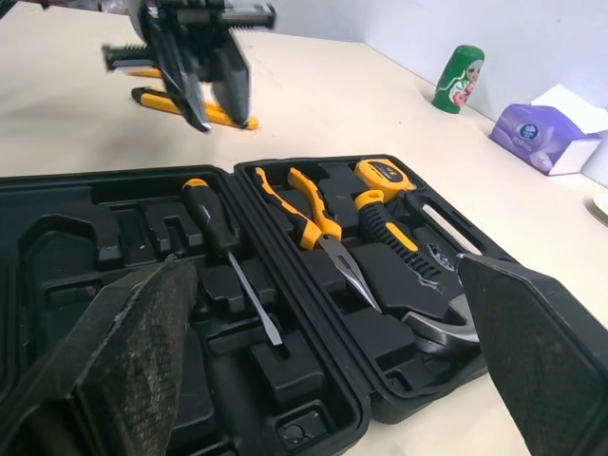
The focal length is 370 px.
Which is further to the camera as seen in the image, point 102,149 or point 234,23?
point 102,149

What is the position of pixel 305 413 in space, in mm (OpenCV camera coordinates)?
(1, 92, 186)

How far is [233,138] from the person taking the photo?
41.6cm

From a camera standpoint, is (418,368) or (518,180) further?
(518,180)

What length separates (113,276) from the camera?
0.224 meters

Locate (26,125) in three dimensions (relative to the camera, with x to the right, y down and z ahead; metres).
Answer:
(-0.256, -0.095, 0.341)

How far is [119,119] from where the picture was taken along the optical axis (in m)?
0.388

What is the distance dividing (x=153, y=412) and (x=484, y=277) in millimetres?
75

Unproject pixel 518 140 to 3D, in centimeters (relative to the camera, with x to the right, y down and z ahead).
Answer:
(33.6, -14.0, 58.1)

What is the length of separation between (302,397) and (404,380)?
2.44 inches

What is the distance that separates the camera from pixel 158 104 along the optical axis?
0.421m

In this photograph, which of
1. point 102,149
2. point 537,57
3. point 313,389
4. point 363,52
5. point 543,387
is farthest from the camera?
point 363,52

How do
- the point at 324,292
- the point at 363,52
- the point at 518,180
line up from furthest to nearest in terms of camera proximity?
the point at 363,52
the point at 518,180
the point at 324,292

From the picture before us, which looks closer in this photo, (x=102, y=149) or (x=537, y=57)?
(x=102, y=149)

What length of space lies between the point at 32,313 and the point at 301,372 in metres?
0.143

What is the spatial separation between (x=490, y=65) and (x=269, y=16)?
1.985ft

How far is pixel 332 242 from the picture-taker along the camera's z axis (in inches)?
10.79

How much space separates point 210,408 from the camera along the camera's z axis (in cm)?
17.1

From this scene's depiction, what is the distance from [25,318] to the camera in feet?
0.614

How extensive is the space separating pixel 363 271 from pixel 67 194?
210 mm

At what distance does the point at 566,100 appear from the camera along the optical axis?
23.41 inches

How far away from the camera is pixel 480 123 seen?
67.1 cm

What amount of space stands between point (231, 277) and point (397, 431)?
12.8cm
